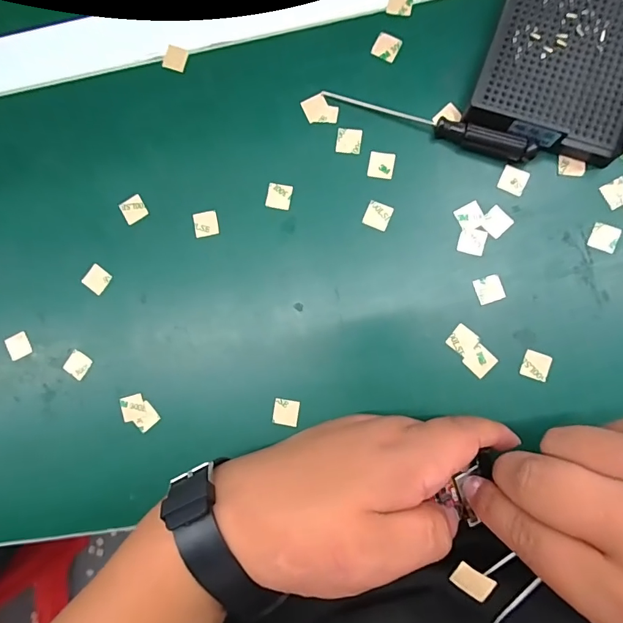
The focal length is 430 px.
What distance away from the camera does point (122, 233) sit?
0.282m

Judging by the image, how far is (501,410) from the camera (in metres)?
0.254

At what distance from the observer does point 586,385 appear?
0.251m

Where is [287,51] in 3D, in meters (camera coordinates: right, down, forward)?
(-0.015, -0.170, 0.281)

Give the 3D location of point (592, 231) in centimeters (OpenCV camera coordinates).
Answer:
(16.7, -4.8, 25.5)

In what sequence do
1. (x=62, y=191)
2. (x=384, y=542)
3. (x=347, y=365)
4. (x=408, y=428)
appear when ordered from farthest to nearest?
(x=62, y=191)
(x=347, y=365)
(x=408, y=428)
(x=384, y=542)

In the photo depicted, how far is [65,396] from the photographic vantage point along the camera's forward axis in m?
0.282

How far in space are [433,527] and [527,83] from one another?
24.7 cm

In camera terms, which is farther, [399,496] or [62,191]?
[62,191]

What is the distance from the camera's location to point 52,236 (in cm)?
28.6

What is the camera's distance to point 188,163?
0.283 m

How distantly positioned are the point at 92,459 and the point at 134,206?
0.546ft

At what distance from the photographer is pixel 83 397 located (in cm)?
28.0

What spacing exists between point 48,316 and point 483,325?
27.9 cm

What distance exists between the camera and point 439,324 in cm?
26.1

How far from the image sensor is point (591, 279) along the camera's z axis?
25.5 cm

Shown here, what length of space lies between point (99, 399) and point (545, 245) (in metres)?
0.295

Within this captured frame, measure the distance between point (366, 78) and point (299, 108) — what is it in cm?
4.6

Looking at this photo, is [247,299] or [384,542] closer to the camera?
[384,542]

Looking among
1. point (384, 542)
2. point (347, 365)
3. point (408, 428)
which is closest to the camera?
point (384, 542)

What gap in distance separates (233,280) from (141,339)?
71mm

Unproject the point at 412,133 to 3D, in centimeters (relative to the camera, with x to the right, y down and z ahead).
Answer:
(6.3, -11.1, 26.7)

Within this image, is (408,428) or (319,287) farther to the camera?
(319,287)
